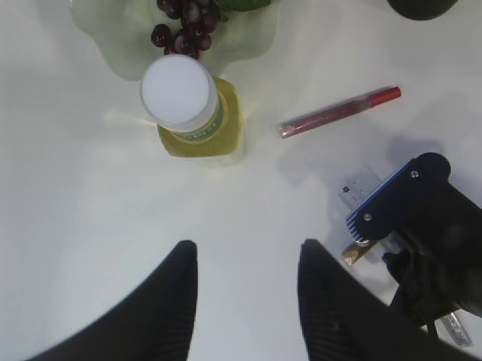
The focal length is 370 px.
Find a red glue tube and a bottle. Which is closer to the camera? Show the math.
Red glue tube: at (339, 111), depth ≈ 38.9 cm
Bottle: at (188, 105), depth ≈ 19.8 cm
Comparison: 19.8 < 38.9
Closer: bottle
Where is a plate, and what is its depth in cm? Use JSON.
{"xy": [98, 37], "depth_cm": 35.8}
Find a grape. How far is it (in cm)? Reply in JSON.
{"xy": [184, 26], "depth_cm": 37.7}
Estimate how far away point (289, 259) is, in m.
0.39
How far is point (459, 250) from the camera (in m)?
0.27
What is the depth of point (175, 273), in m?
0.09
